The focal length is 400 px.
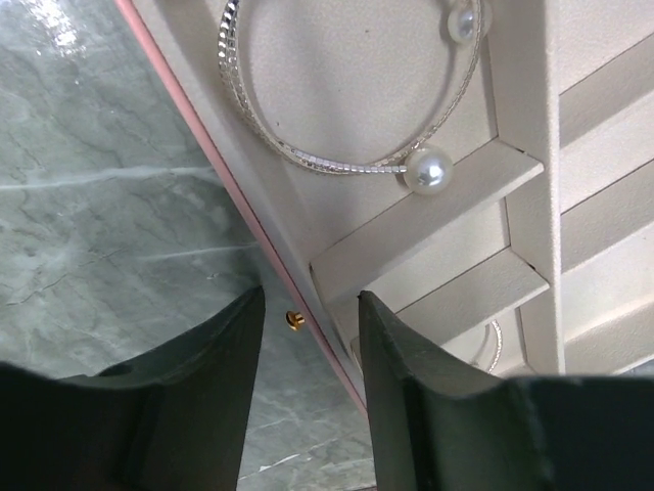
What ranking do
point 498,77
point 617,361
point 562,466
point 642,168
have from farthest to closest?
1. point 617,361
2. point 642,168
3. point 498,77
4. point 562,466

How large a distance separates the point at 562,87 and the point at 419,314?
98 mm

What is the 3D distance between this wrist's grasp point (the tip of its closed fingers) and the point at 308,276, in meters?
0.028

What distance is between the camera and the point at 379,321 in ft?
0.350

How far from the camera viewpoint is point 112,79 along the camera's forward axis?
10.4cm

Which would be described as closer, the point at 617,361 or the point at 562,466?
the point at 562,466

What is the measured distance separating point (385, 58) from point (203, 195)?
6.9 centimetres

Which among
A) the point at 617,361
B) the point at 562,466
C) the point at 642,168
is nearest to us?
the point at 562,466

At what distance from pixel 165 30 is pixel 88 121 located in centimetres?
4.4

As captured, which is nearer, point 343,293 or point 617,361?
point 343,293

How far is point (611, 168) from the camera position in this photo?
0.158 metres

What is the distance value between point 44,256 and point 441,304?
0.475ft

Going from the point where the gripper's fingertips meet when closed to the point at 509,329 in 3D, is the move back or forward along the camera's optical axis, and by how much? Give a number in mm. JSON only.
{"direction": "forward", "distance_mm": 50}

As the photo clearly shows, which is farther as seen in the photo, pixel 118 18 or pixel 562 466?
pixel 118 18

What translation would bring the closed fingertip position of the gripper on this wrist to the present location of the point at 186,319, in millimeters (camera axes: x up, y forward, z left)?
(-9, 0, 46)

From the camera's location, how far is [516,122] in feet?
0.402

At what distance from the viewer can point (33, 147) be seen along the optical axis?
4.24 inches

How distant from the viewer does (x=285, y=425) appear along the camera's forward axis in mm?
197

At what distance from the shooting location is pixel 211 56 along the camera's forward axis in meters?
0.105

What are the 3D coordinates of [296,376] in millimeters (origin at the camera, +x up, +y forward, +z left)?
(-58, 180, 13)

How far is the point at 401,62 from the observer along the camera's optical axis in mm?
118

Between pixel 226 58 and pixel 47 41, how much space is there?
0.043m

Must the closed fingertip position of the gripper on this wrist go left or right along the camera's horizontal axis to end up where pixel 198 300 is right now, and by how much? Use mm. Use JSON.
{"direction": "left", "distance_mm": 41}

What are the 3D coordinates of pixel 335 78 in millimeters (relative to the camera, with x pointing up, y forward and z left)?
(49, 116, -3)

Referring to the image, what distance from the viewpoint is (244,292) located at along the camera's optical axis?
14.9 cm

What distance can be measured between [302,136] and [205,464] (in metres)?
0.091

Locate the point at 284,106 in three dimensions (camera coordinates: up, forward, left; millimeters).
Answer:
(41, 117, 12)
